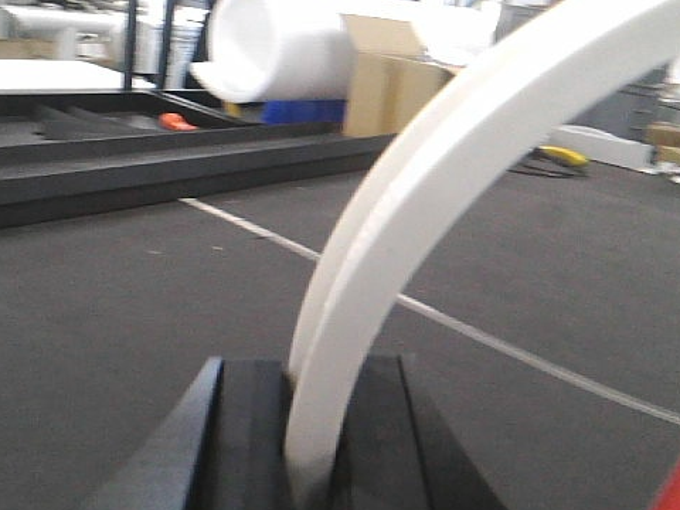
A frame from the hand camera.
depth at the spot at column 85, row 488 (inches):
21.9
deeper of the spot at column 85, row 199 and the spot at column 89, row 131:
spot at column 89, row 131
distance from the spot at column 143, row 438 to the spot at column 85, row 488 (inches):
2.9
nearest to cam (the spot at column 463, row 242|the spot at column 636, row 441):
spot at column 636, row 441
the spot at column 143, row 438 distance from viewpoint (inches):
24.5
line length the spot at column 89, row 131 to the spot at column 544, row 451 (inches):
46.0
